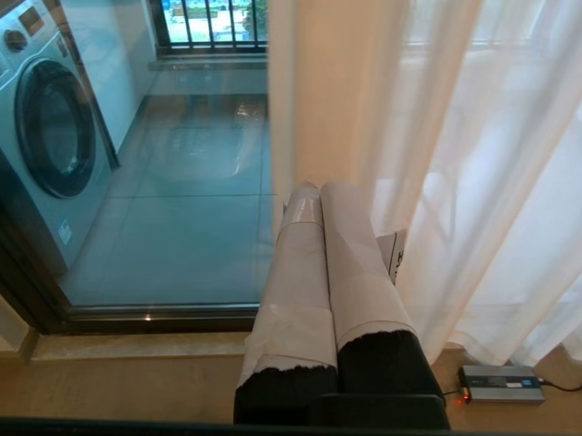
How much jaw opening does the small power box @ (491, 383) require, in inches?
about 4.2 in

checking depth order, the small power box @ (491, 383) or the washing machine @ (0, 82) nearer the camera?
the washing machine

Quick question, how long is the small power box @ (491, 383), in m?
about 0.247 m

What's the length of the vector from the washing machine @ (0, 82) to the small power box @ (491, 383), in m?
about 1.500 m

